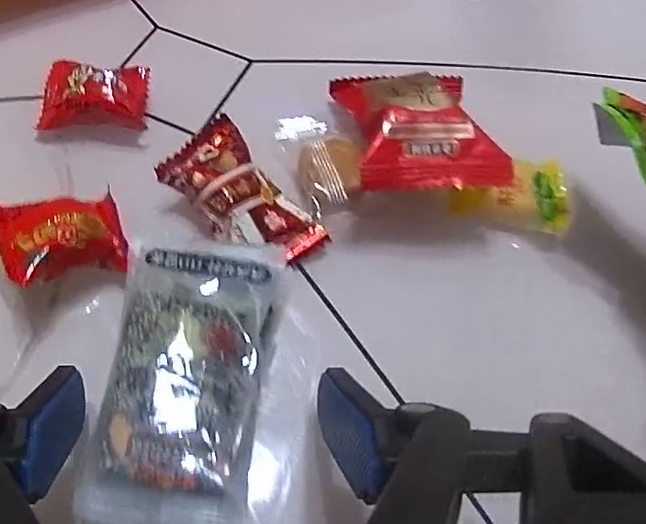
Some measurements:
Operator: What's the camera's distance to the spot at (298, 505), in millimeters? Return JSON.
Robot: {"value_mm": 170}
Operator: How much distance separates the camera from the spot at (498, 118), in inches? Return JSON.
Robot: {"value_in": 10.0}
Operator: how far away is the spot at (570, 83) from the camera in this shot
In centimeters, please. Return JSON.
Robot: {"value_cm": 27.3}
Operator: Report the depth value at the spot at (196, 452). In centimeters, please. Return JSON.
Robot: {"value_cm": 14.4}
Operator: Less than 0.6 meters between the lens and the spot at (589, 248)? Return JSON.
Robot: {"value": true}
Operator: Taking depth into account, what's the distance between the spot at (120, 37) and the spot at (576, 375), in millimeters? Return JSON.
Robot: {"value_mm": 221}
